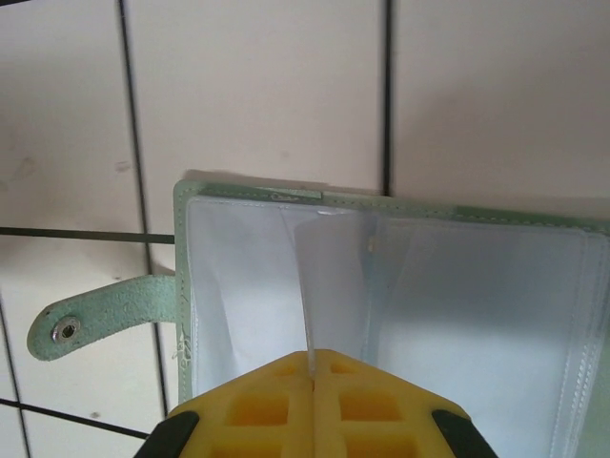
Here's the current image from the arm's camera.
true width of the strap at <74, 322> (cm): 1.9
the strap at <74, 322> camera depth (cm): 14.0
